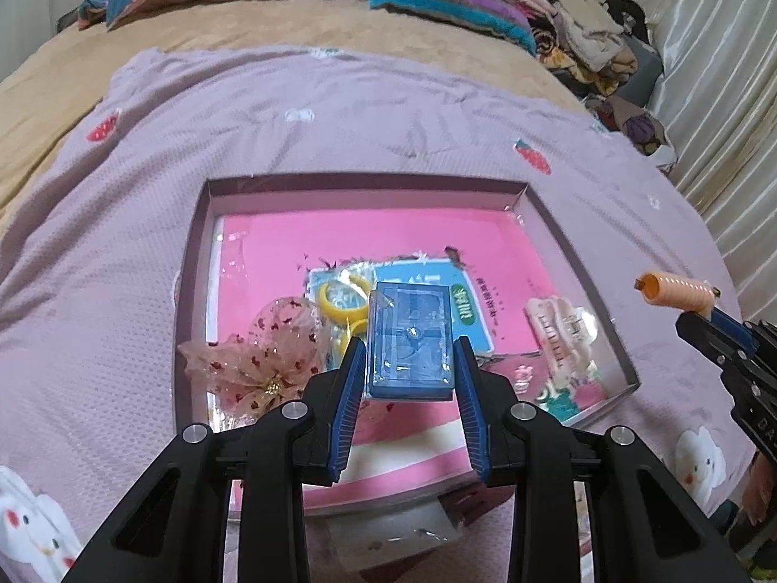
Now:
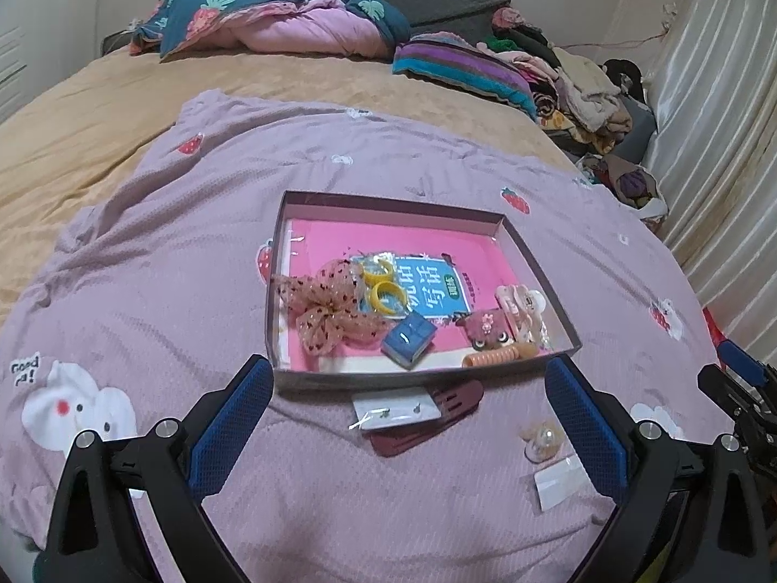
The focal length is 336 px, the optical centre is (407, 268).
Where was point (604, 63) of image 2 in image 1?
[605, 1]
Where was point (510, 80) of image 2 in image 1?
[506, 13]
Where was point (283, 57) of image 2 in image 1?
[243, 3]
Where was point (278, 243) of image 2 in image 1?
[196, 265]
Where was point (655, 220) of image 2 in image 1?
[665, 168]
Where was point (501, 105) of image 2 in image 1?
[497, 40]
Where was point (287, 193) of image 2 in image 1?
[208, 183]
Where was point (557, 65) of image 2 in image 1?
[555, 1]
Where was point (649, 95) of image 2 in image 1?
[654, 37]
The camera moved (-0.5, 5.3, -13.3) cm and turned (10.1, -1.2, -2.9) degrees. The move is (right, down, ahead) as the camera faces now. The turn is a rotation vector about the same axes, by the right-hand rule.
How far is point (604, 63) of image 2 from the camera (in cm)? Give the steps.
Match in image 1: (605, 1)
Lens distortion: too large to triangulate
Depth ≈ 171.1 cm
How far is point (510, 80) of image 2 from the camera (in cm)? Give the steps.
Match in image 1: (506, 13)
Lens distortion: too large to triangulate
Depth ≈ 114.0 cm
